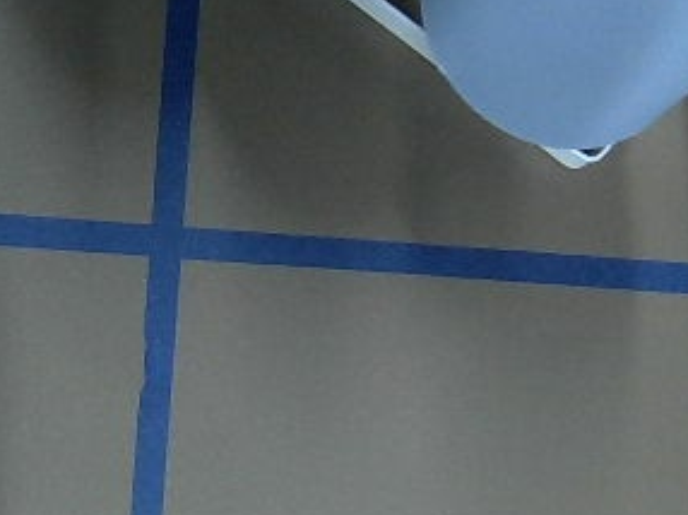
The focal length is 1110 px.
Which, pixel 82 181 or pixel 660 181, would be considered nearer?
pixel 82 181

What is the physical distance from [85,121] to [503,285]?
14.1 cm

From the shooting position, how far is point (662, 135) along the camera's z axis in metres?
0.37

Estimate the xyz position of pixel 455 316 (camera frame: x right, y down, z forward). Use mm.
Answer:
(35, 19, 357)

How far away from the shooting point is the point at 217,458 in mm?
342

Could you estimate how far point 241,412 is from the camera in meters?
0.34

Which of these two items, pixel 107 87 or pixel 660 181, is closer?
pixel 107 87

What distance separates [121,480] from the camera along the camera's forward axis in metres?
0.34

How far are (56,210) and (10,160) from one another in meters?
0.02

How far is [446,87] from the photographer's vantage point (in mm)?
362

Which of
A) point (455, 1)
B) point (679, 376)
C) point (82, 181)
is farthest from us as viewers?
point (679, 376)

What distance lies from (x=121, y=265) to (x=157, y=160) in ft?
0.11

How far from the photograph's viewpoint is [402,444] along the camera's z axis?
1.154ft

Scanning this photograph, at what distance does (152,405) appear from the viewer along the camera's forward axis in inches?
13.38

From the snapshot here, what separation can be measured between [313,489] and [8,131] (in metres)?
0.15

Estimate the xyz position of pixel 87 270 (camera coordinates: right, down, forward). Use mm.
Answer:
(-79, 4, 339)

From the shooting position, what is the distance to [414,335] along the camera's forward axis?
35.5 centimetres

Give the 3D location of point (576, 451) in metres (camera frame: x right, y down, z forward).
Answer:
(0.074, 0.062, 0.361)

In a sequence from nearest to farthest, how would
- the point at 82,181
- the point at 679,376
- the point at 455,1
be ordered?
the point at 455,1
the point at 82,181
the point at 679,376

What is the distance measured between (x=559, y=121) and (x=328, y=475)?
0.13 metres

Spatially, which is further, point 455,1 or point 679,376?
point 679,376

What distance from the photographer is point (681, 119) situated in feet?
1.23

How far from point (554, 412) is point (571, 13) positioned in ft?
0.49
